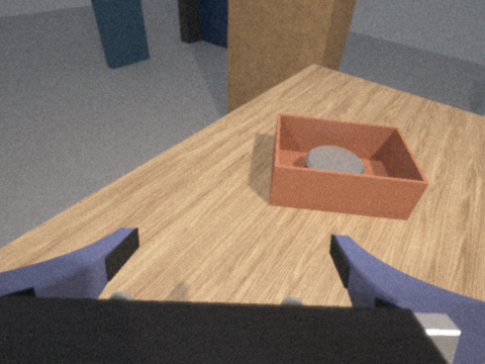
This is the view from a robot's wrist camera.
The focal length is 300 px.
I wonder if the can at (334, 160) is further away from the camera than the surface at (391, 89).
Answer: No
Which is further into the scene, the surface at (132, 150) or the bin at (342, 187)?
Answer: The surface at (132, 150) is more distant.
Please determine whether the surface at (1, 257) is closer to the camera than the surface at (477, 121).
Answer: Yes
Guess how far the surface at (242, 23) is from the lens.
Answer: The depth is 1587 mm.
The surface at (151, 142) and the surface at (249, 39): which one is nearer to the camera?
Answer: The surface at (249, 39), it seems.
